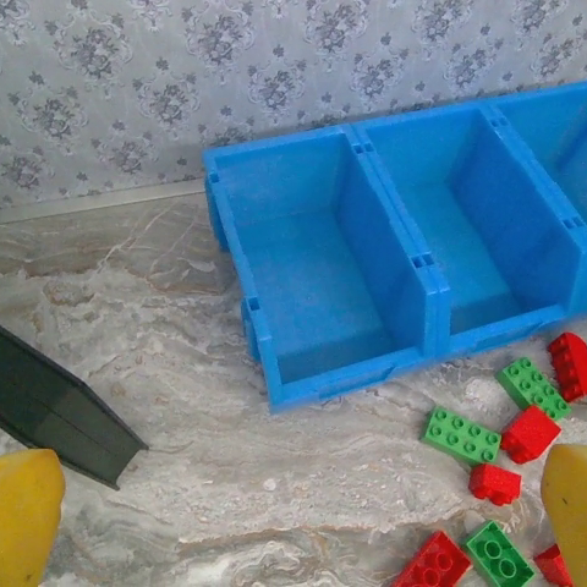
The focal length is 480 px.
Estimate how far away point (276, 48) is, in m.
0.48
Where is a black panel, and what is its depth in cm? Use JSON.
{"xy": [7, 380], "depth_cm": 26.5}
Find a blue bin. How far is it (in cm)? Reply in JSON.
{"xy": [324, 380], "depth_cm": 40.8}
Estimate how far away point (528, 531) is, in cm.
40.8
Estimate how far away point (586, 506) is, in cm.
8.0
